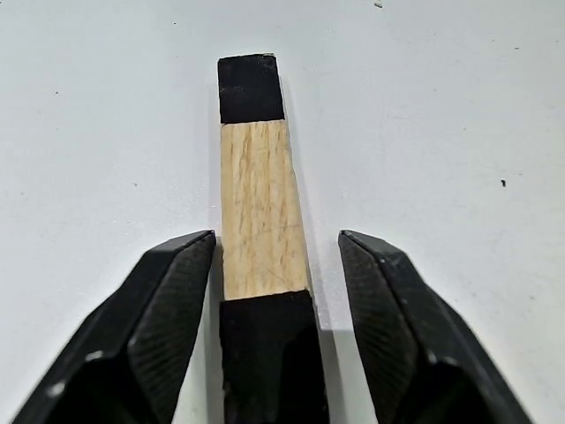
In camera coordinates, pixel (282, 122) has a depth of 0.105 meters.
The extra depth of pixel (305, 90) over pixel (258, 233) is 0.026 meters.
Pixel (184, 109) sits 0.113 meters from the camera.
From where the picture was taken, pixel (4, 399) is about 0.076 meters away.
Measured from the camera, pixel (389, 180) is 0.102 meters away.
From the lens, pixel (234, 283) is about 0.084 meters away.
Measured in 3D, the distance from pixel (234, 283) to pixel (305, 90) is 0.087 meters.
